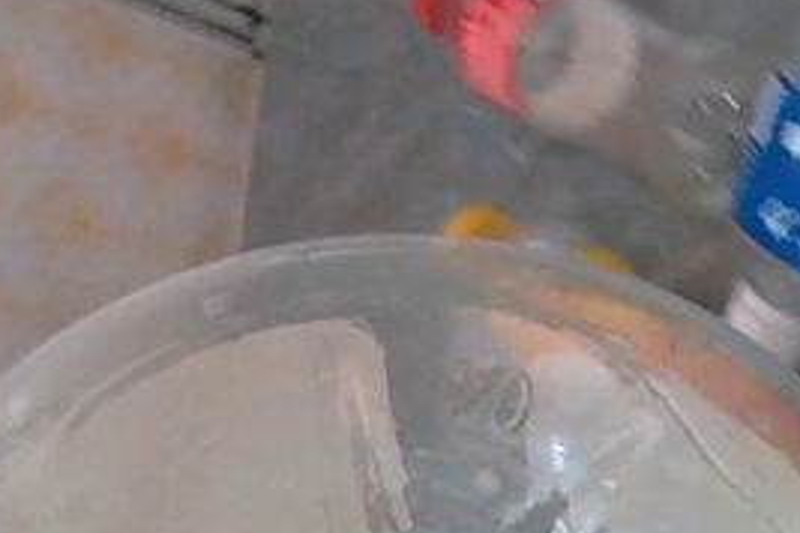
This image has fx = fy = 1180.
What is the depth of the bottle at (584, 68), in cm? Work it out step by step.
Real span ≈ 5.9 cm
Opposite edges: (551, 135), (618, 1)
Span in pixels = sqrt((618 - 551)^2 + (135 - 1)^2) = 150 px
Distance from the camera = focal length * real span / span in pixels = 1180 * 5.9 / 150 = 46.4 cm
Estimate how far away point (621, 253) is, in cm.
47.3
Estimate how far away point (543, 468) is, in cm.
8.1
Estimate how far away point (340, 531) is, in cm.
7.8
